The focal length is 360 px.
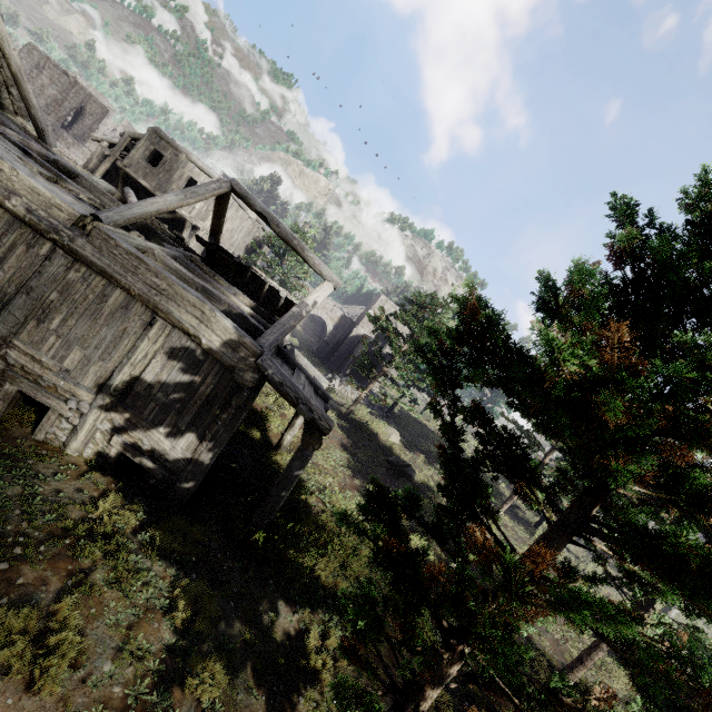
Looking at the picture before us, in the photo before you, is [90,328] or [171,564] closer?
[171,564]

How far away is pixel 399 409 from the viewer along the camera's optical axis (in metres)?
34.8

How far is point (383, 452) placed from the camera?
2014cm

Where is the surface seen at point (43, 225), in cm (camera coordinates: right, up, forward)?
(-640, 268, 730)

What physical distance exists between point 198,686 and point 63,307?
744 cm

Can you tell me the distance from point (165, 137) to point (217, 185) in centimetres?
1384

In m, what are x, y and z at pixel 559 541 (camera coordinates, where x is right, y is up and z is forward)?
(2.65, -2.42, 4.65)

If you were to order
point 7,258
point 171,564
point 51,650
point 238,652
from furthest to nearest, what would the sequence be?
point 7,258, point 171,564, point 238,652, point 51,650

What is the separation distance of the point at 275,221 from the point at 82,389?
763 centimetres

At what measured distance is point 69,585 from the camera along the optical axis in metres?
5.36

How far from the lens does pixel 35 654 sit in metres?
4.50

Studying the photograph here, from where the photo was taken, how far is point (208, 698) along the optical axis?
534 centimetres

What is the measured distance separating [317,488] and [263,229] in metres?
21.7

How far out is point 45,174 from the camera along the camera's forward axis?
27.3 ft

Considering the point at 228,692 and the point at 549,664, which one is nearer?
the point at 228,692

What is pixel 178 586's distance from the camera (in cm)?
634

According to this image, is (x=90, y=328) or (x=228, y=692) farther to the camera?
(x=90, y=328)

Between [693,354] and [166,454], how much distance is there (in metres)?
9.10

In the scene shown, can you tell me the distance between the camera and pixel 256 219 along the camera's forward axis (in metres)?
24.7

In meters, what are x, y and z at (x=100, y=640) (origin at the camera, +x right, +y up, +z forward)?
(-3.63, -4.04, 5.06)

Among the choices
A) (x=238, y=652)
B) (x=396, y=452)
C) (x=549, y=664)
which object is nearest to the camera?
(x=238, y=652)

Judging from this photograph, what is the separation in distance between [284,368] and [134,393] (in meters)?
3.46

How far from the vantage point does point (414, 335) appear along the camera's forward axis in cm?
1897
